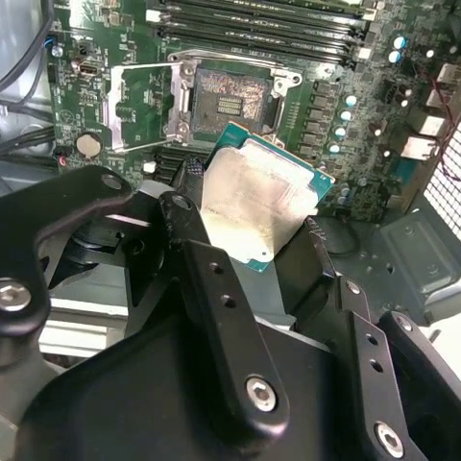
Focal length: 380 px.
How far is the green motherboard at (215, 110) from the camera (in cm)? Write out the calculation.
Real span: about 28.7 cm
Edges: (54, 110), (409, 110)
Span in the image = 409 - 54 = 355 px
Depth = focal length * real span / span in the image = 380 * 28.7 / 355 = 30.7 cm
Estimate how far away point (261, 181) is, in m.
0.136
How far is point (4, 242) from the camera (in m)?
0.069
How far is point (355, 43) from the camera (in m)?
0.270
